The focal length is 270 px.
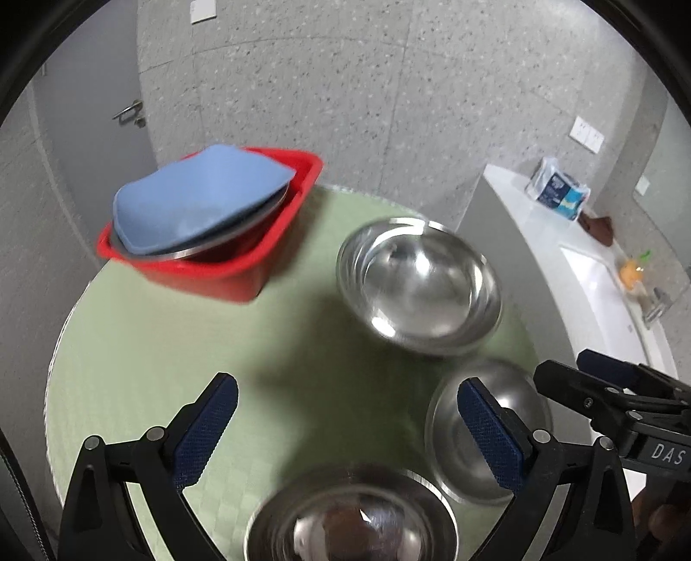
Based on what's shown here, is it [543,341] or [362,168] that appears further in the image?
[362,168]

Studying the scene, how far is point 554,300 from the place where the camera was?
0.432 m

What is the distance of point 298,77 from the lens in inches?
22.03

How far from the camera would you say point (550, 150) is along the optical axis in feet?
2.029

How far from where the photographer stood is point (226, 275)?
21.7cm

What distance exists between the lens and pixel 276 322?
0.279m

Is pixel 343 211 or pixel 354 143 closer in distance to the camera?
pixel 343 211

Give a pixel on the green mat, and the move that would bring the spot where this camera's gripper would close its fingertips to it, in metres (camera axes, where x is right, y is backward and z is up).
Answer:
(150, 345), offset (-0.211, -0.116, -0.014)

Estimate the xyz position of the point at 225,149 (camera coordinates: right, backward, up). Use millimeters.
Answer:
(-154, -298, 199)

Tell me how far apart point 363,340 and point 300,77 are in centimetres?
72.5

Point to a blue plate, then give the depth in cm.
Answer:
[194,203], 28.0 cm

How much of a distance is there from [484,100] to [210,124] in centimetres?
83.9

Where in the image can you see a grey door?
[86,108]

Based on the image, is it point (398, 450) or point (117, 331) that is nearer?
point (398, 450)

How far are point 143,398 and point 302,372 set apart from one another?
172 millimetres

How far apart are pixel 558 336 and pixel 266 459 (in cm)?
52.9

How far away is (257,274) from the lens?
10.14 inches

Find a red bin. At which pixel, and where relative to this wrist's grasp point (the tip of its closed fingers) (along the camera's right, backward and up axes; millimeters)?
[242, 276], offset (-92, -108, 57)

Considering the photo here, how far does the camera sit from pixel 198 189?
0.291 metres

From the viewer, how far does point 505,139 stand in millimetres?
641

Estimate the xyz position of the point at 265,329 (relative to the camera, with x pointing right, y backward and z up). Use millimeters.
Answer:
(-79, -274, -29)
